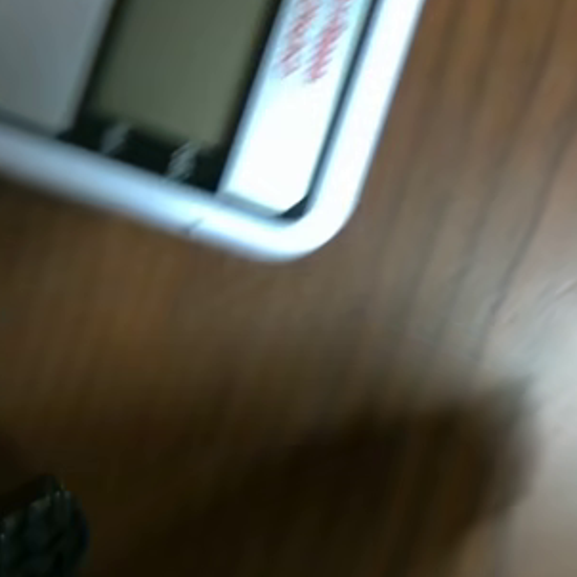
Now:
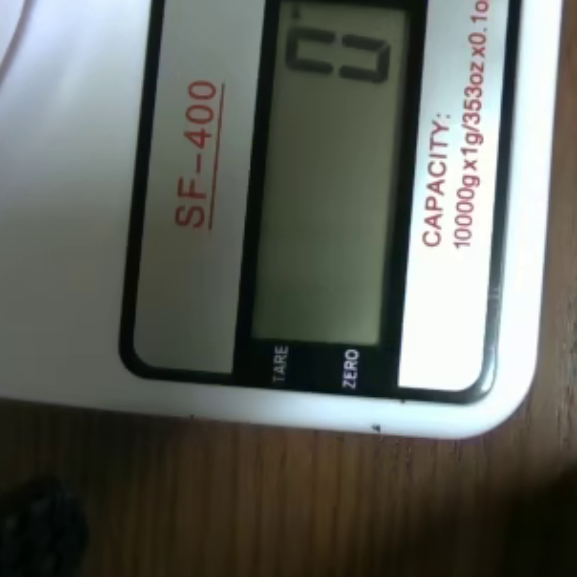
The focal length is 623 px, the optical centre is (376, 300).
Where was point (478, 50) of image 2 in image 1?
out of view
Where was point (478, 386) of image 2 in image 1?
[295, 210]
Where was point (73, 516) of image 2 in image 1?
on the gripper
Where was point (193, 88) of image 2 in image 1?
out of view
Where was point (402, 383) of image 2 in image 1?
[227, 188]
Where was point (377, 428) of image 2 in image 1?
[191, 227]
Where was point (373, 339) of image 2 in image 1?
[211, 139]
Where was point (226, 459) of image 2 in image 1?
[35, 240]
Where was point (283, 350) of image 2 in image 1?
[122, 129]
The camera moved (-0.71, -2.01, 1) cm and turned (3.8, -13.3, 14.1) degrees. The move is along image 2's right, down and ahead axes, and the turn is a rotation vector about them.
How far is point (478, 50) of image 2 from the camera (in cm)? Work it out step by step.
In image 1: out of view, so can't triangulate
Depth by eye ≈ 9.5 cm
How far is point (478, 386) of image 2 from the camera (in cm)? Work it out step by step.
In image 1: (295, 210)
Lens distortion: small
Without the rotation = (295, 210) rotated by (-3.8, 13.3, -14.1) degrees = (425, 257)
Parallax in y = 257 - 386 = -129 px
Pixels from centre = 257 - 300 = -43 px
Depth = (focal length × move down - pixels from centre × move ahead) / parallax = (623 × (-2.01) - (-43) × 1) / (-129) = (-1252.23 - (-43)) / (-129) = -1209.23 / (-129) = 9.4 cm
